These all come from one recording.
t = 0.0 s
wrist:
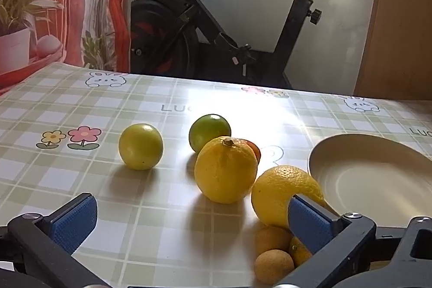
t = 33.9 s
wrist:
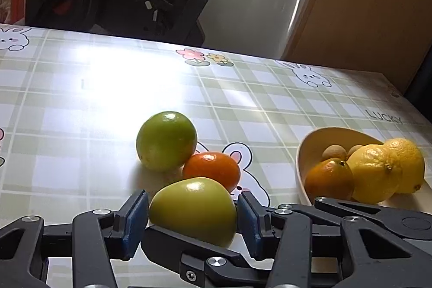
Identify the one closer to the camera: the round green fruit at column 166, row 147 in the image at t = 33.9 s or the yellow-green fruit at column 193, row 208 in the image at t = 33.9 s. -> the yellow-green fruit
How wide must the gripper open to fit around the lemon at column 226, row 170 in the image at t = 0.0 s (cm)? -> roughly 5.4 centimeters
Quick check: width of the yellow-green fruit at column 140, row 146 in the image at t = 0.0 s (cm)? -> roughly 4.6 centimeters
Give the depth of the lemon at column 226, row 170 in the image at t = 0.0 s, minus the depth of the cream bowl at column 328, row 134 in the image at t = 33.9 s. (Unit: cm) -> -6.0 centimeters
